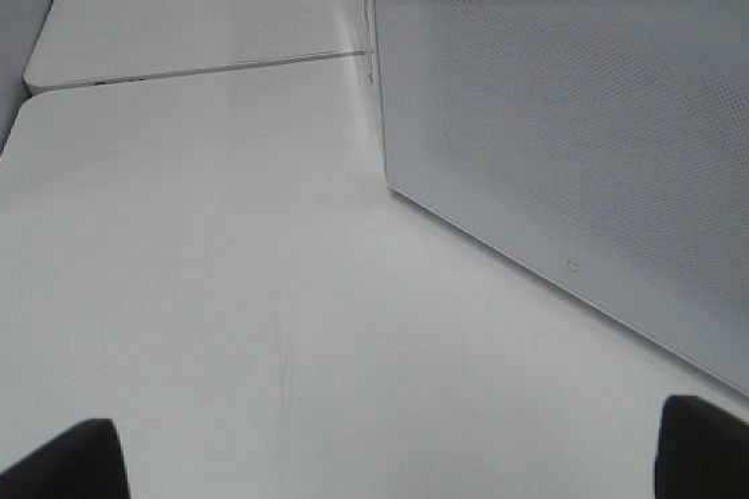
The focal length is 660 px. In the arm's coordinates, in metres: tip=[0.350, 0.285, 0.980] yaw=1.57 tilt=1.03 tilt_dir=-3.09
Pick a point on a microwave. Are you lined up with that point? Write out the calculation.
Microwave: pixel (631, 148)
Going straight down, the gripper lands: below the picture
Offset right in the picture ≈ 0.115 m
Offset up in the picture ≈ 0.217 m
Picture right, in the arm's axes = (cos(yaw), sin(yaw)) = (cos(1.57), sin(1.57)) = (0.001, 1.000)
Picture up, in the arm's axes = (-sin(yaw), cos(yaw)) = (-1.000, 0.001)
Move = offset right × picture right + offset up × picture up = 0.115 × (0.001, 1.000) + 0.217 × (-1.000, 0.001) = (-0.217, 0.115) m
Target = tip + move = (0.350, 0.285) + (-0.217, 0.115) = (0.133, 0.400) m
Length of the move = √((-0.217)² + 0.115²) = 0.246 m
Lined up (within 0.02 m)? 0.246 ≥ 0.02, so no
